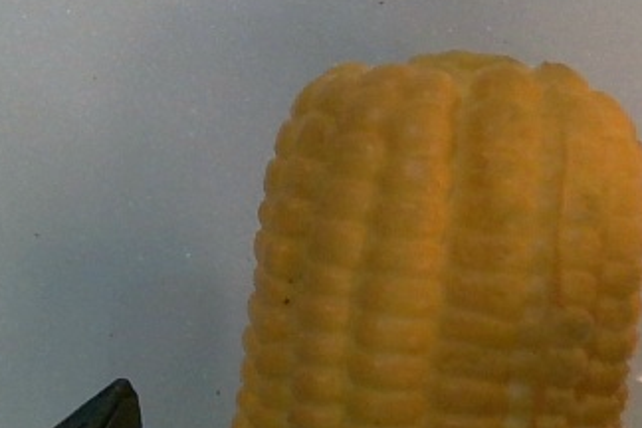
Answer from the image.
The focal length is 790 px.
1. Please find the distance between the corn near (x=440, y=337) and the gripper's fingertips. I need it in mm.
19
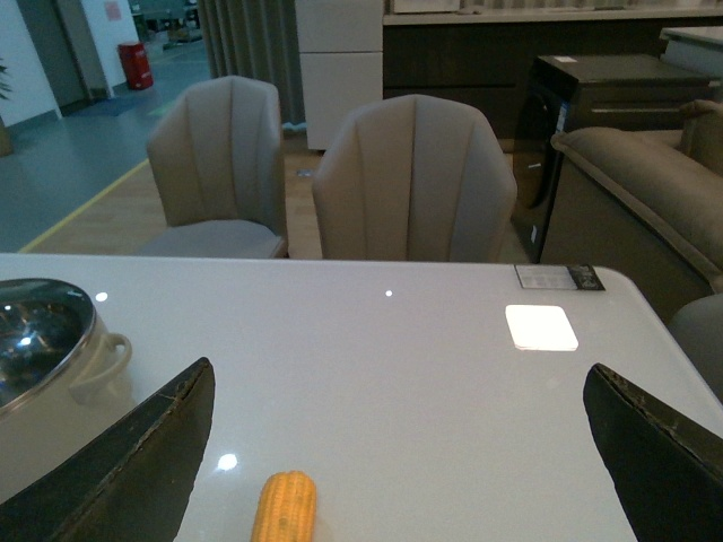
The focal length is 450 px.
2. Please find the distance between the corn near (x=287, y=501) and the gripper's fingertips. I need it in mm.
340
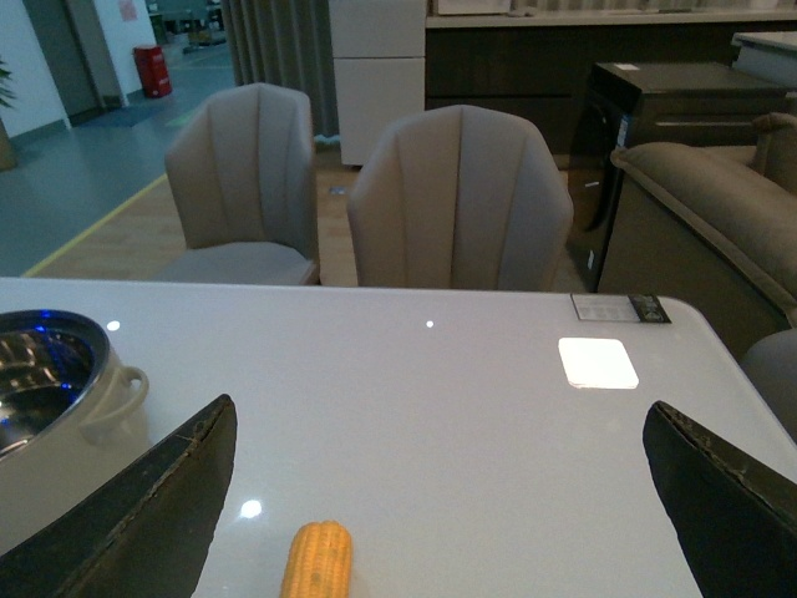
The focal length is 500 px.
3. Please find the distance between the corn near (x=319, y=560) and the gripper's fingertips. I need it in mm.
335
